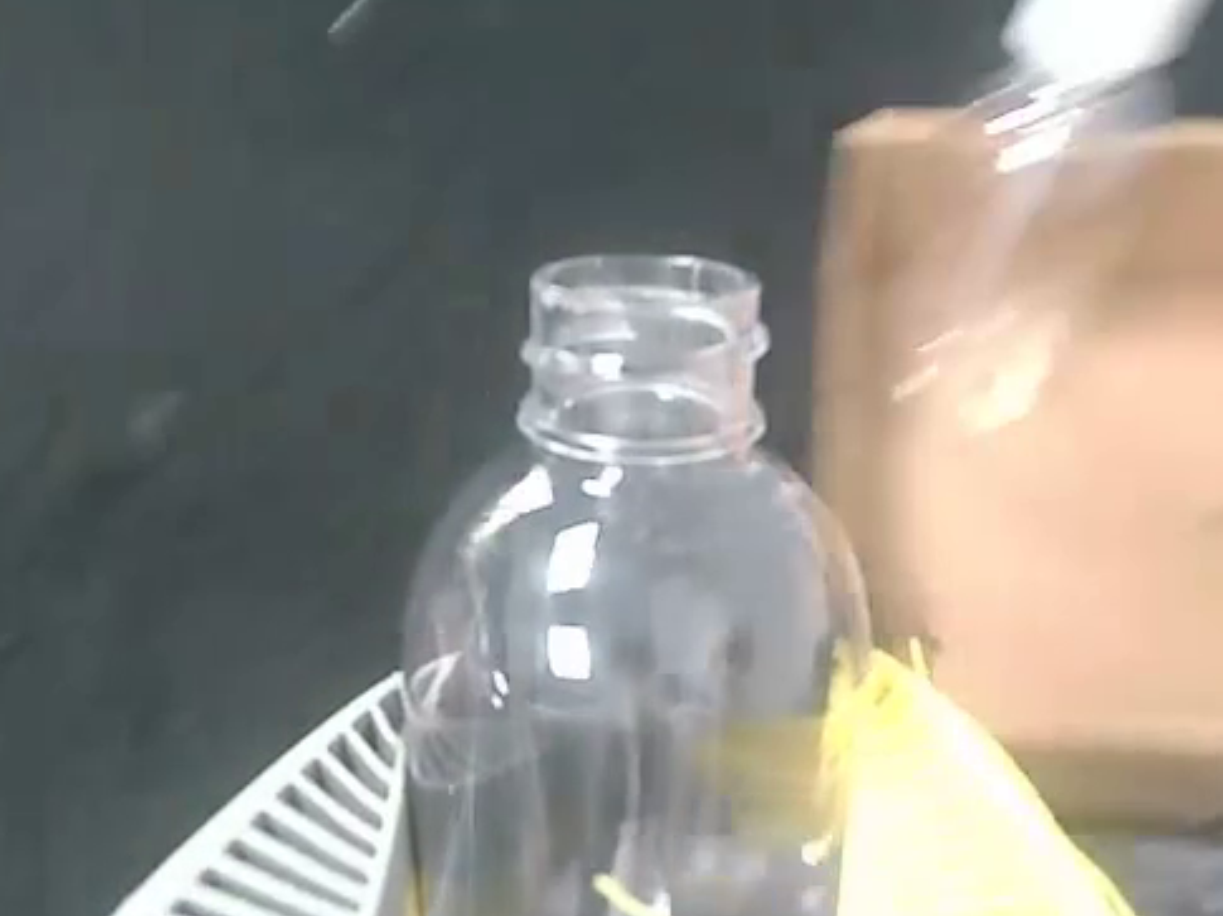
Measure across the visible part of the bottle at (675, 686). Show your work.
Physical size ~ 3.9 cm
Edge pixels: (407, 686), (828, 686)
Size in the image = 828 - 407 = 421 px
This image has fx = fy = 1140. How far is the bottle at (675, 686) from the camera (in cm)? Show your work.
Depth = focal length * physical size / size in the image = 1140 * 3.9 / 421 = 10.6 cm
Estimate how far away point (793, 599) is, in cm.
10.1
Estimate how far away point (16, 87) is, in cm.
40.6
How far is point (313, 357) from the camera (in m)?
0.339
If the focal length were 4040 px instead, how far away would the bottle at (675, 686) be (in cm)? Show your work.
Depth = focal length * physical size / size in the image = 4040 * 3.9 / 421 = 37.4 cm
